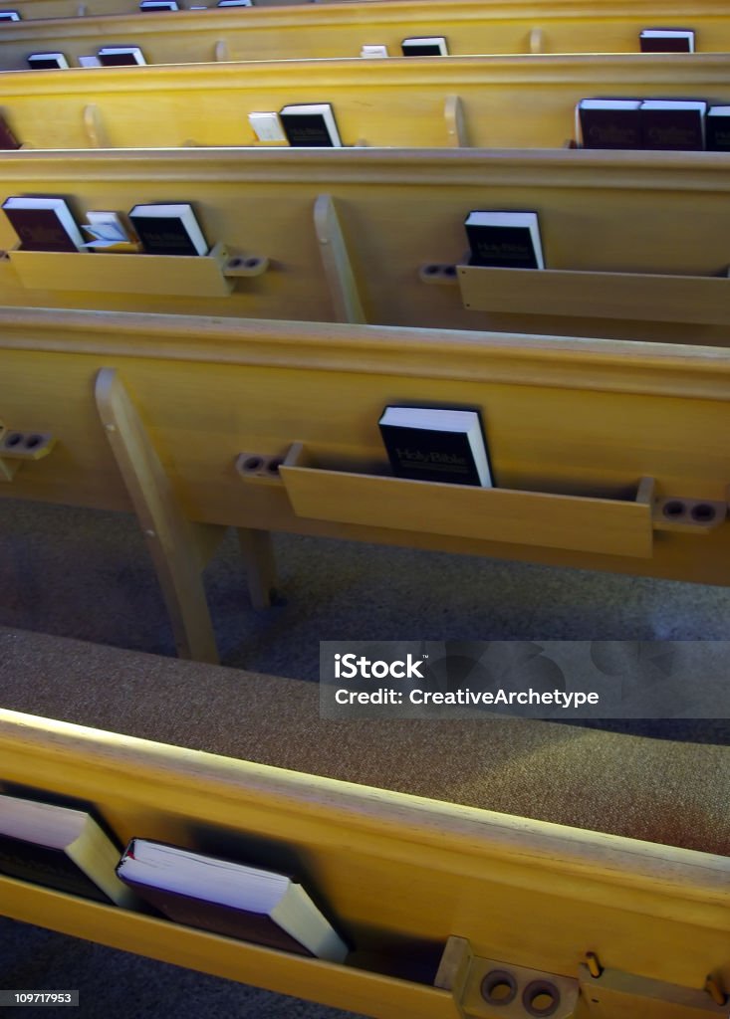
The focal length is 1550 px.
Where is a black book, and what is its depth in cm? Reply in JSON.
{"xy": [436, 444], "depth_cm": 220.1}
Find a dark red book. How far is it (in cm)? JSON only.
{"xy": [673, 124], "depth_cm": 292.2}
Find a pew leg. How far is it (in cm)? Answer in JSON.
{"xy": [160, 518], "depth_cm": 247.8}
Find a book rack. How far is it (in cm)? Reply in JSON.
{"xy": [463, 507], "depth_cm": 227.0}
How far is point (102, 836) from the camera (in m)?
1.76
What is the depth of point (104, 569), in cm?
315.4
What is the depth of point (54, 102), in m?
3.75
